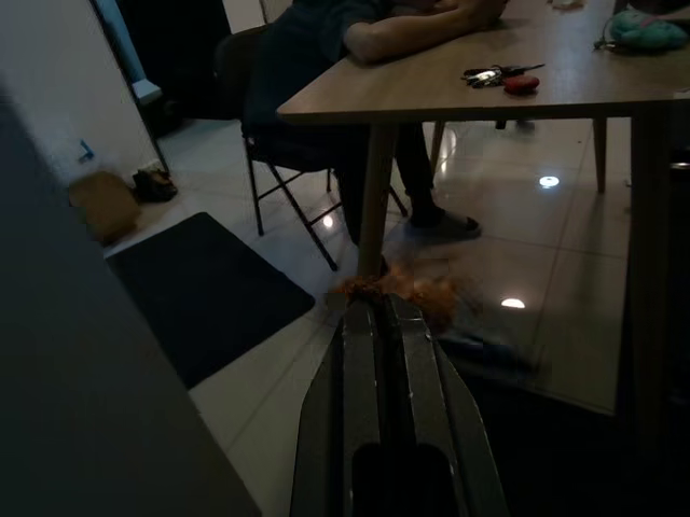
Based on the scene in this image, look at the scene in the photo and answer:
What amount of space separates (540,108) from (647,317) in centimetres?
44.7

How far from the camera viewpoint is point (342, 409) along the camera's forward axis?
2.80 inches

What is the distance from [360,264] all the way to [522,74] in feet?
1.510

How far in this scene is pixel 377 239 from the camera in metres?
0.884

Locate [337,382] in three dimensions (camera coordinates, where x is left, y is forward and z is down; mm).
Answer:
(2, 76, 21)

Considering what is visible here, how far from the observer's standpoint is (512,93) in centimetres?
58.2

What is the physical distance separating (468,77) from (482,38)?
251 mm

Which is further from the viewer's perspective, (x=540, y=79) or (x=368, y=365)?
(x=540, y=79)

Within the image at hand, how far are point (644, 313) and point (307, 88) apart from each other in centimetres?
68.9

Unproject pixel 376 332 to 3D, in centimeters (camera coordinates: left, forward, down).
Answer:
(-0.6, 8.8, 1.4)

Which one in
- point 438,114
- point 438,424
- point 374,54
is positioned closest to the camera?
point 438,424

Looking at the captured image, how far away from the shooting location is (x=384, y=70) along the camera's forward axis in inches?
30.48

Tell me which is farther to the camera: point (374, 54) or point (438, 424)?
point (374, 54)

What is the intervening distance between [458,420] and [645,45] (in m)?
0.751

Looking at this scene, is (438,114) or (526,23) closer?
(438,114)

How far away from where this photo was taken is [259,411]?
1.131m

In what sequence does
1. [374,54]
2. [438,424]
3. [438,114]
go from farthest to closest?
[374,54], [438,114], [438,424]

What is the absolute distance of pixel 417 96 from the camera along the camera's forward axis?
64.0cm

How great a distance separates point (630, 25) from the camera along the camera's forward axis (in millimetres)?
629

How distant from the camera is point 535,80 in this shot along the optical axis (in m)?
0.582

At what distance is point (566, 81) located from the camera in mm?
579

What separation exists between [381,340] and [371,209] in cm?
77.5

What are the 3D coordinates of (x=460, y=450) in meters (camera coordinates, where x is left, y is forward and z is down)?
(-0.017, 0.067, 0.029)
